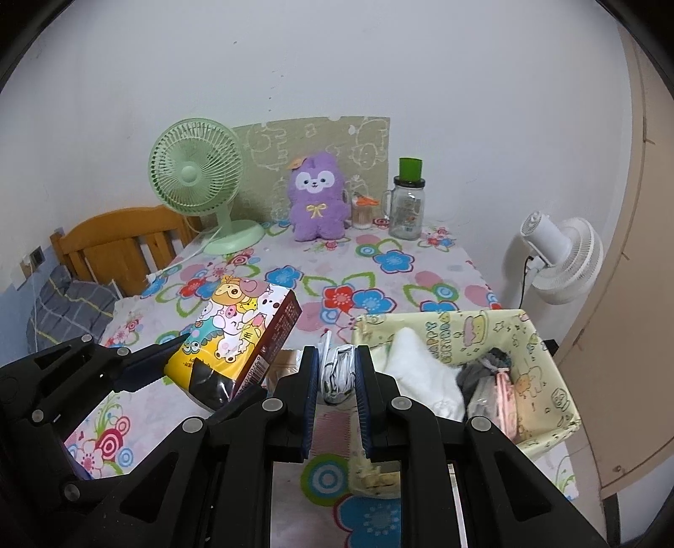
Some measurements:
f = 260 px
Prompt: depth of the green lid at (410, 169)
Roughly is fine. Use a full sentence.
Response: The depth of the green lid at (410, 169) is 50 centimetres.

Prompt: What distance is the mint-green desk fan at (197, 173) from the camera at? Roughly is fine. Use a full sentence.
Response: By my estimate, the mint-green desk fan at (197, 173) is 42 centimetres from the camera.

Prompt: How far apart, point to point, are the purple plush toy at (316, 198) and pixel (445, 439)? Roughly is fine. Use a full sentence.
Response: Between the purple plush toy at (316, 198) and pixel (445, 439), the distance is 56 centimetres.

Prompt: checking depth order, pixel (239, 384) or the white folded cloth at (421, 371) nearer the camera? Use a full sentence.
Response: The nearer to the camera, of pixel (239, 384) and the white folded cloth at (421, 371), is pixel (239, 384).

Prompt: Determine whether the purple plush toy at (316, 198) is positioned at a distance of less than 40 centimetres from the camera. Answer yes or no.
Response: no

